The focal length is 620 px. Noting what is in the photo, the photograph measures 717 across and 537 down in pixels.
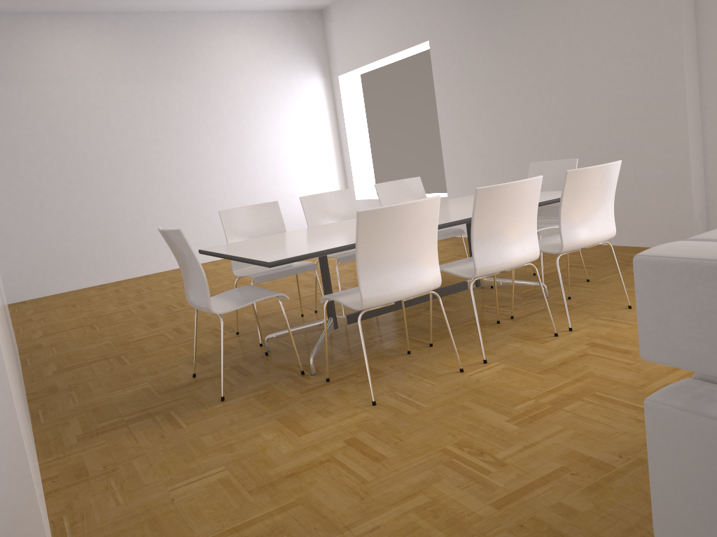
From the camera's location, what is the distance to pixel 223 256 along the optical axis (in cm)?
363

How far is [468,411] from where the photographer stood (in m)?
2.72

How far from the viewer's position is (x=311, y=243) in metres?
3.51

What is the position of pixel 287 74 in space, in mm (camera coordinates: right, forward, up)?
(-1080, 9430, 2754)

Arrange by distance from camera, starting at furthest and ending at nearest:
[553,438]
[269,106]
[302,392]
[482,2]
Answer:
[269,106] → [482,2] → [302,392] → [553,438]

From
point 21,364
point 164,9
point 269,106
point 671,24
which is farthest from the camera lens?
point 269,106

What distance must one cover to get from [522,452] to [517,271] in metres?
3.23

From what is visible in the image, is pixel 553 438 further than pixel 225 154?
No

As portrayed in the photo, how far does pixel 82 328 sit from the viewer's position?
5627 millimetres

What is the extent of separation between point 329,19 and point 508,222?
7206 mm

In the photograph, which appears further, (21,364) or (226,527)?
(21,364)

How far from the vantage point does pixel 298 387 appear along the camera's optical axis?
131 inches

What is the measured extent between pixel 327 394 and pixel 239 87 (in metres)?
6.88

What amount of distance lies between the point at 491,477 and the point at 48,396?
288 cm

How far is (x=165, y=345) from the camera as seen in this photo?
15.1 ft

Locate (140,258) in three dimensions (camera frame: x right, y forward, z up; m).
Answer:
(-2.99, 8.51, -0.04)

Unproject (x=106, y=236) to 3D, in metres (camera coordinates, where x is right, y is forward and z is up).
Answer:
(-3.36, 8.27, 0.25)

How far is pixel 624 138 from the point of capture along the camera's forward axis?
18.3ft

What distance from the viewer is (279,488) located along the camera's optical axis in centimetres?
230

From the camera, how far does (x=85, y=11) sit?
7.95m

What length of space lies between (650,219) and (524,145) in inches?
63.6

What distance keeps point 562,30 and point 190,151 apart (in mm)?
5210
